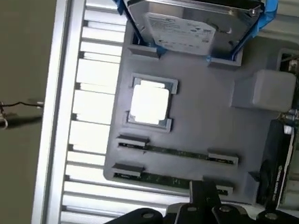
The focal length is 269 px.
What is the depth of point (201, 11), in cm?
18.8
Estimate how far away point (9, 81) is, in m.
1.177
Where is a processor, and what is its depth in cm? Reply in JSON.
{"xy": [150, 103], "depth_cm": 31.9}
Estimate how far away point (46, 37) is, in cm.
116.0
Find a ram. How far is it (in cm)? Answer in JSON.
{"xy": [174, 152], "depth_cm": 32.7}
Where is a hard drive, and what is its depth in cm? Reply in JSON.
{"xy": [196, 24], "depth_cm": 21.6}
